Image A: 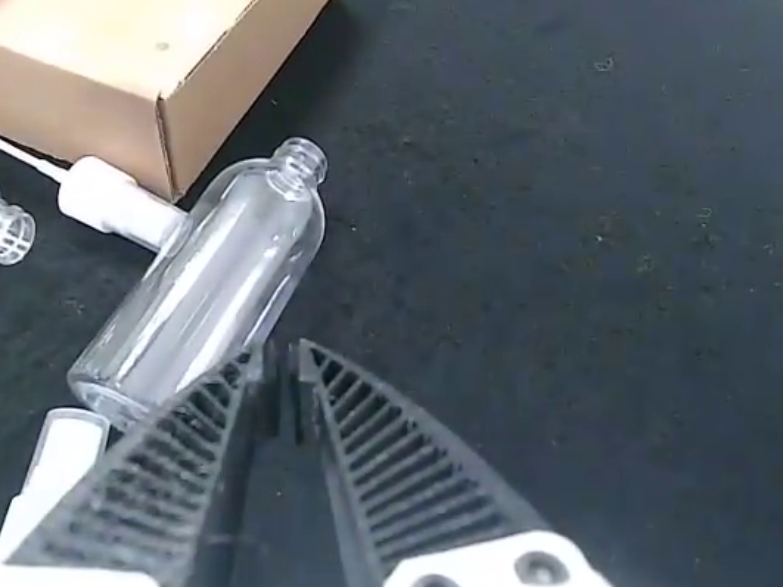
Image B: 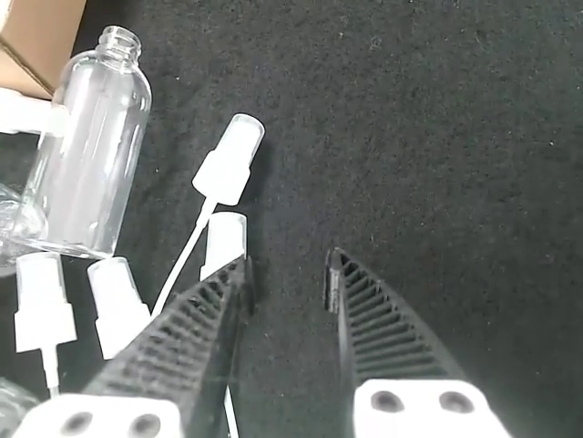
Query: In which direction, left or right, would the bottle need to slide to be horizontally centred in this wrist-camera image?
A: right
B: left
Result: A: right
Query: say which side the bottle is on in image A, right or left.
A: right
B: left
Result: B: left
